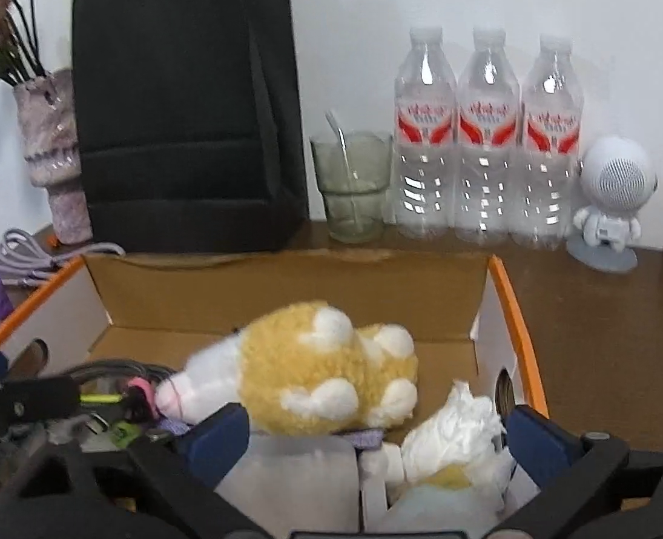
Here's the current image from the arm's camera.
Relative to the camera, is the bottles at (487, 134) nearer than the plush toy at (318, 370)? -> no
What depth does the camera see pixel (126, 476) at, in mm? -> 77 millimeters
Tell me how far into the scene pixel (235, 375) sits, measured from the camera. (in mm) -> 200 millimeters
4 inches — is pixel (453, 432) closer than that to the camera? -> no
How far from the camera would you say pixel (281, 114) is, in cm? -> 44.6 centimeters
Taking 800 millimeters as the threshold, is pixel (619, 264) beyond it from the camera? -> no
